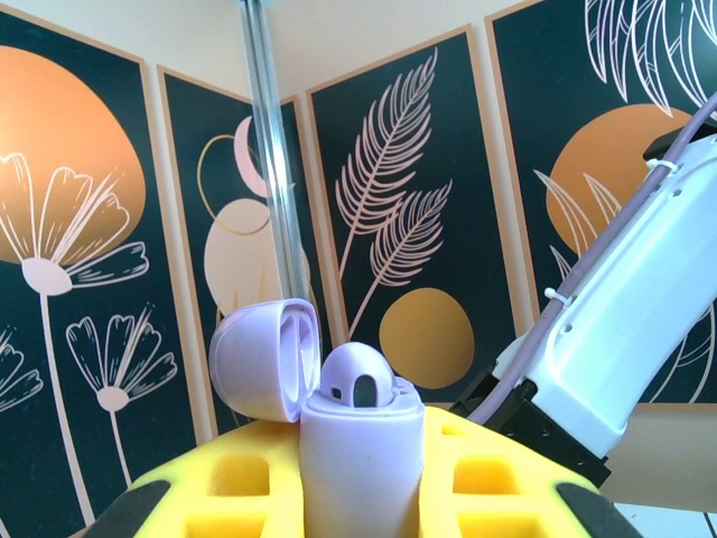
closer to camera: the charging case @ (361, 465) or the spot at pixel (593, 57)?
the charging case @ (361, 465)
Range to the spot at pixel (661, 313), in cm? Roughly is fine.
22 centimetres
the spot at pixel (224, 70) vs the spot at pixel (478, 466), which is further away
the spot at pixel (224, 70)
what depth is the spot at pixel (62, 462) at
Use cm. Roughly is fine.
50 centimetres
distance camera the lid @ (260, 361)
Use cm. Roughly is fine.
7 centimetres
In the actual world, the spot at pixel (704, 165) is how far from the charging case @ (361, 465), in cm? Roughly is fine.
26 centimetres
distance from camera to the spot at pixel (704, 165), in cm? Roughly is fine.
23 centimetres
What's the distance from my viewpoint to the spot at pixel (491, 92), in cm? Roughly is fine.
70 centimetres
